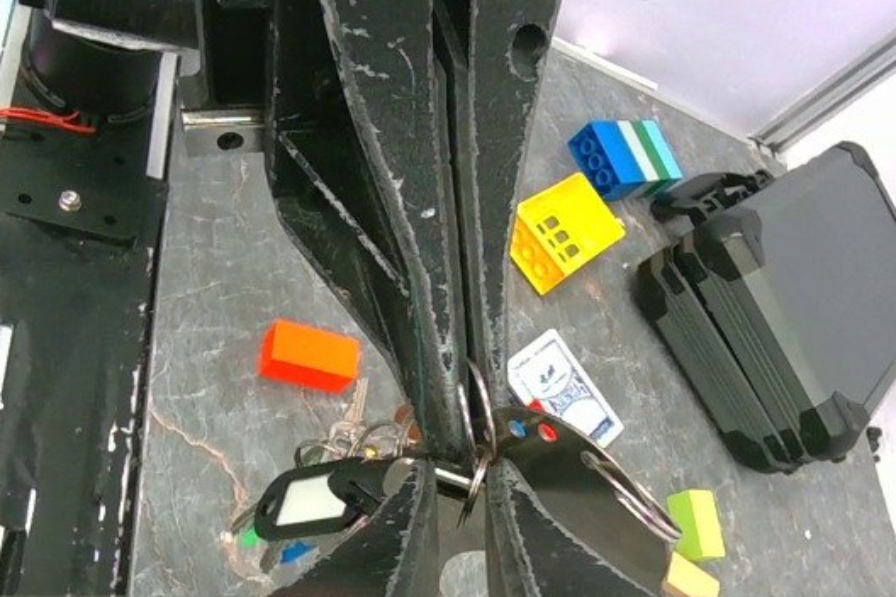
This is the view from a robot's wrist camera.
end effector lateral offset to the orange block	left: 3.4 inches
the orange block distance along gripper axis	7.6 inches
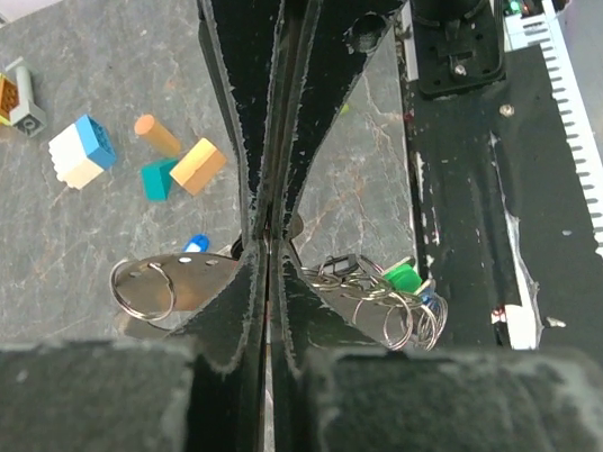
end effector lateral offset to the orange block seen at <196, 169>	left: 2.9 inches
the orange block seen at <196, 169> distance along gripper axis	9.2 inches
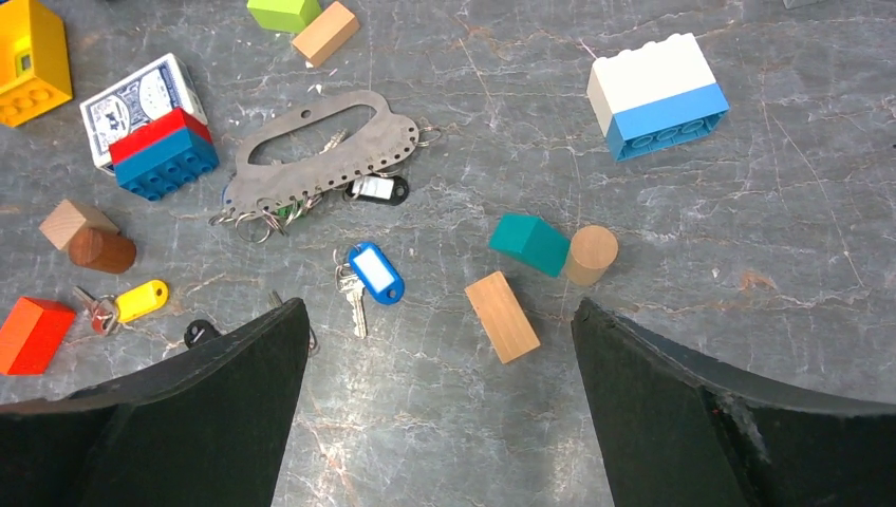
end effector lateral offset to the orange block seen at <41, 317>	left: 11.3 inches
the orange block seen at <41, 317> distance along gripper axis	3.4 inches
